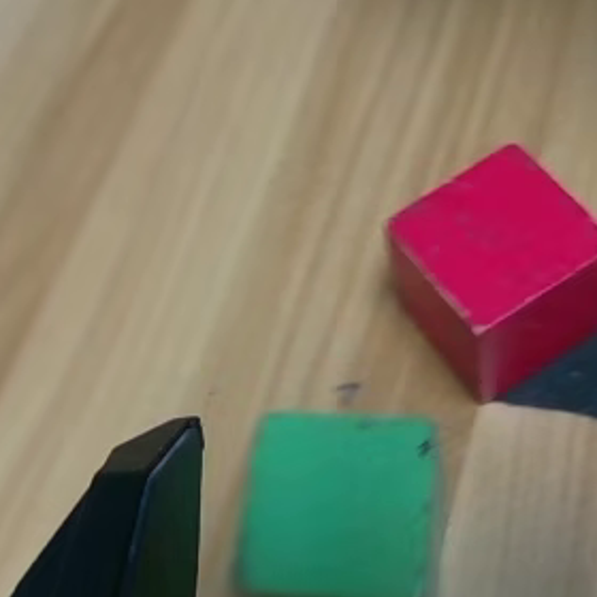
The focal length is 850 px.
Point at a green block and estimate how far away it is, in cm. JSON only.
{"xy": [337, 512], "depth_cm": 17.8}
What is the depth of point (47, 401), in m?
0.239
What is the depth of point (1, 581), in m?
0.218
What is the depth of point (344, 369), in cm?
22.9
